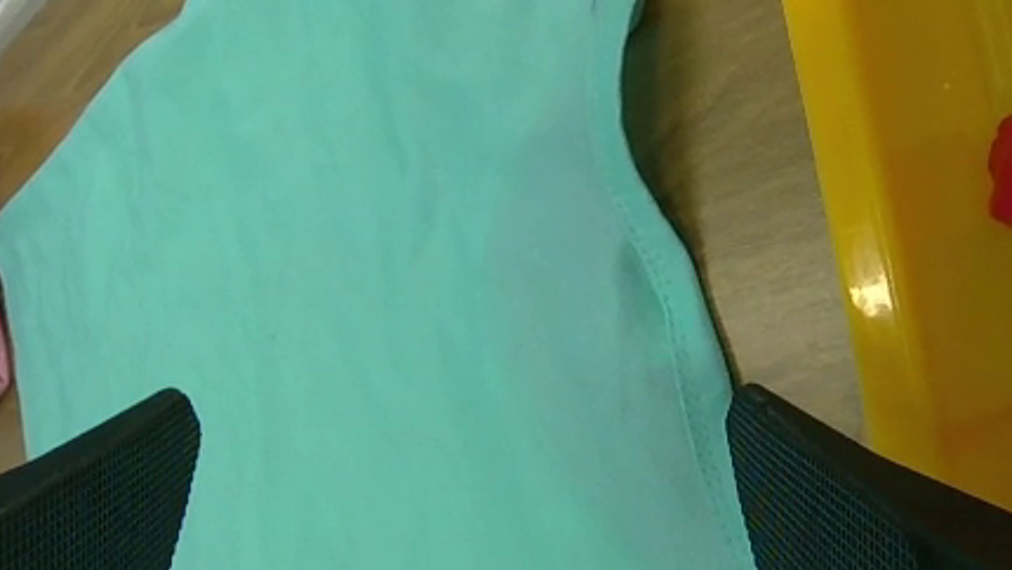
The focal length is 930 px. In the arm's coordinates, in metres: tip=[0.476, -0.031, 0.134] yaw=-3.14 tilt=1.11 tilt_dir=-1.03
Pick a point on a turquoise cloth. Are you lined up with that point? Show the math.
Turquoise cloth: pixel (349, 213)
Going straight down, the gripper lands at: (807, 361)
Offset right in the image ≈ -0.189 m
Offset up in the image ≈ 0.049 m
Image right, in the arm's axes = (cos(yaw), sin(yaw)) = (cos(-3.14), sin(-3.14)) = (-1.000, -0.002)
Image up, in the arm's axes = (-sin(yaw), cos(yaw)) = (0.002, -1.000)
Move = offset right * image right + offset up * image up = -0.189 * (-1.000, -0.002) + 0.049 * (0.002, -1.000) = (0.189, -0.049) m
Goal = tip + move = (0.476, -0.031) + (0.189, -0.049) = (0.665, -0.080) m
Distance to move = sqrt(0.189^2 + (-0.049)^2) = 0.195 m
Lined up (within 0.02 m)? 0.195 >= 0.02, so no
